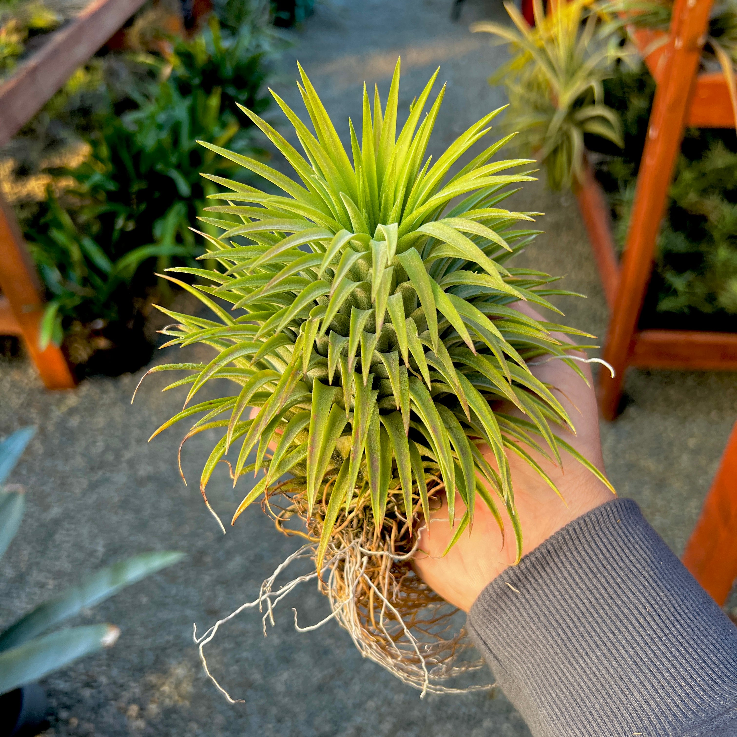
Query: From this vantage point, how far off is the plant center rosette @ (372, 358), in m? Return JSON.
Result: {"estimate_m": 0.307}
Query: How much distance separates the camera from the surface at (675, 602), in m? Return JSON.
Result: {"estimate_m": 0.314}
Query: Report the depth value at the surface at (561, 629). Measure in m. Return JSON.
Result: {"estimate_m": 0.318}
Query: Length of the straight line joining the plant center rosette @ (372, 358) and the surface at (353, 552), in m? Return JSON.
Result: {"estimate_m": 0.080}
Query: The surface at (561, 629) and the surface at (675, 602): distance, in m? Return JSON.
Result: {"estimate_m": 0.041}
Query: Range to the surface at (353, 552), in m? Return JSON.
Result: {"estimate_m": 0.338}
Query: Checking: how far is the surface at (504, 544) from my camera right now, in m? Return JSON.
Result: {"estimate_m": 0.335}
